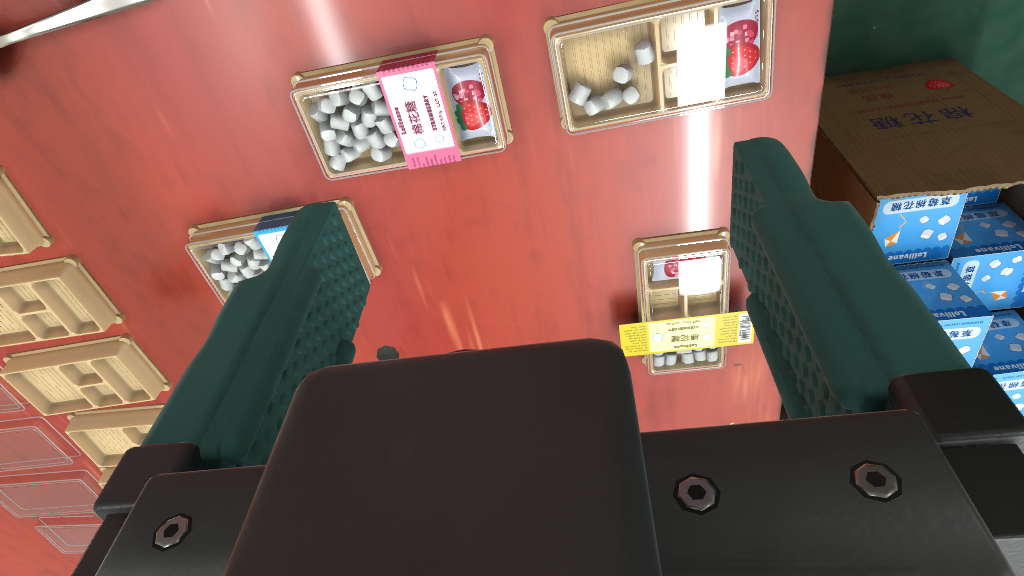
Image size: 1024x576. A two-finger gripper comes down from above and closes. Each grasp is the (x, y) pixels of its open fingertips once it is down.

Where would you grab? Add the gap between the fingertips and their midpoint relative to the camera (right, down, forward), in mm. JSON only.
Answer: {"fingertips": [[383, 38], [425, 171]], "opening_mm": 81, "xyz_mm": [-61, -103, 361]}

